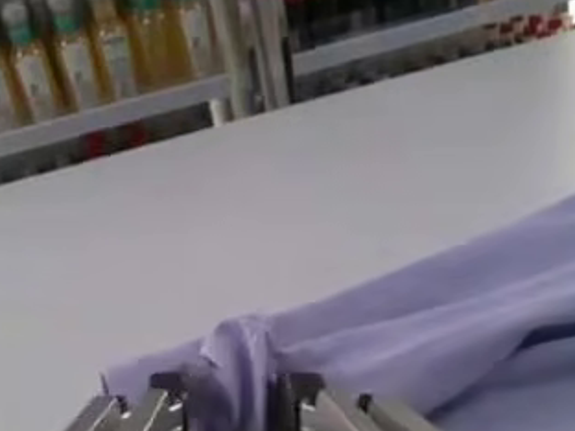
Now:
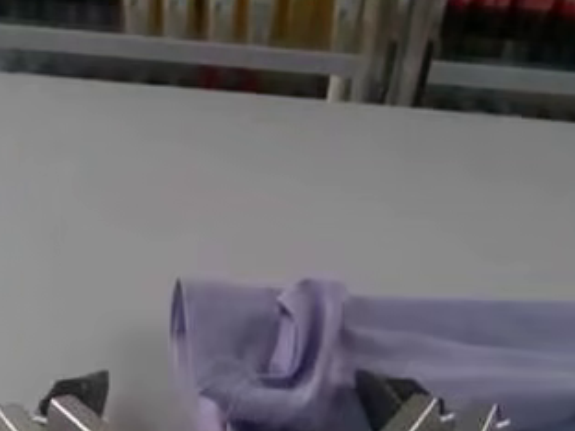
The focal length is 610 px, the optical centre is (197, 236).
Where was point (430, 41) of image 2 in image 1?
[283, 38]
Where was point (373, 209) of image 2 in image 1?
[284, 218]
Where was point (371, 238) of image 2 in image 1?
[292, 248]
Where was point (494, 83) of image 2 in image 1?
[355, 55]
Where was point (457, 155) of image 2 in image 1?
[344, 137]
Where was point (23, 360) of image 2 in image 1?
out of view
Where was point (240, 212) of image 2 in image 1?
[161, 271]
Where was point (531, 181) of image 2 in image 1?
[417, 136]
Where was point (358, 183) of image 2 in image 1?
[262, 198]
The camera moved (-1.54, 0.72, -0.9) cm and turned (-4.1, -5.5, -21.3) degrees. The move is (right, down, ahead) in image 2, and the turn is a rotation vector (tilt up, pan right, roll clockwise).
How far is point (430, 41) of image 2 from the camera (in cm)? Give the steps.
In image 1: (283, 38)
Lens distortion: small
Corrected for the turn = (283, 38) rotated by (4.1, 5.5, 21.3) degrees = (424, 43)
Parallax in x = 424 - 430 = -6 px, too small to triangulate
Estimated depth ~ 94.8 cm
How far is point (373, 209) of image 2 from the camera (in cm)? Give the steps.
In image 1: (284, 218)
Lens distortion: small
Corrected for the turn = (284, 218) rotated by (4.1, 5.5, 21.3) degrees = (353, 219)
Parallax in x = 353 - 373 = -20 px
Pixels from centre = 353 - 197 = 156 px
Depth = (focal length * move right - pixels from centre * move ahead) / parallax = (610 * (-1.54) - 156 * (-0.9)) / (-20) = (-939.4 - (-140.4)) / (-20) = -799 / (-20) = 40.0 cm
